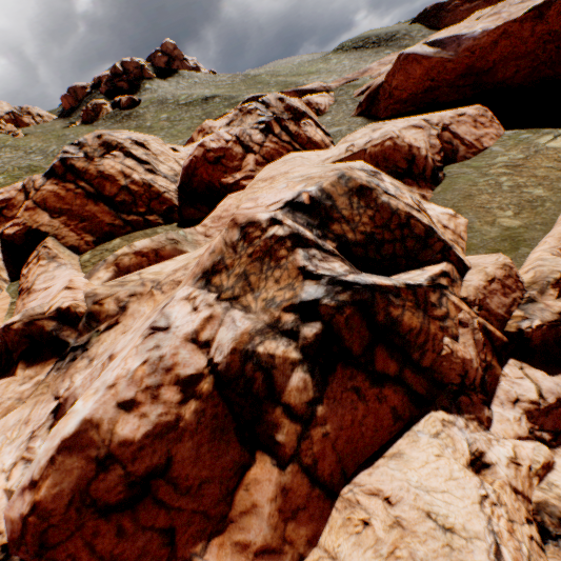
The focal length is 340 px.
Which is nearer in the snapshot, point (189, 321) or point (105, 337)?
point (189, 321)

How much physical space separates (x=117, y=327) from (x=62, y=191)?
61.3 ft

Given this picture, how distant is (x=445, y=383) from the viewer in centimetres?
926

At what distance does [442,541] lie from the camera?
5.82 meters

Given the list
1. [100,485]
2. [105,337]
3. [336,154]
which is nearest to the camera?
[100,485]

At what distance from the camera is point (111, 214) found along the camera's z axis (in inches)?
1055

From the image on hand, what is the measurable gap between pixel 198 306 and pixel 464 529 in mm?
7682

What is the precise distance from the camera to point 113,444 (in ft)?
23.0

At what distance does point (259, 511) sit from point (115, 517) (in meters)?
3.06

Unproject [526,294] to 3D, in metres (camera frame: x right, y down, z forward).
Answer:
(8.41, 0.49, 11.64)

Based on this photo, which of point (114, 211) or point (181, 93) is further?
point (181, 93)

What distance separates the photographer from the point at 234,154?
93.2 feet

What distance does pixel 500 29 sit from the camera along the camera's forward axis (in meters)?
29.3

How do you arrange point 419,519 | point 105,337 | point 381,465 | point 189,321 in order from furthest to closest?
point 105,337 > point 189,321 > point 381,465 > point 419,519

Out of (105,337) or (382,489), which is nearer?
(382,489)

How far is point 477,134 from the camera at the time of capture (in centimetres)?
2621

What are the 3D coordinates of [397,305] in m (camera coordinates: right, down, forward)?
(3.09, 0.69, 8.97)

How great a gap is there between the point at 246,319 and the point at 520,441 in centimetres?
796

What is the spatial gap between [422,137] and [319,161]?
6.94m

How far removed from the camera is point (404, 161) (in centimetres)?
2192

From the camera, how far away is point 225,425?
7745 millimetres

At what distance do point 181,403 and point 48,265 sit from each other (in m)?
20.5

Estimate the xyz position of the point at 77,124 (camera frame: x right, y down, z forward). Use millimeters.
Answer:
(-39062, -29766, 65202)
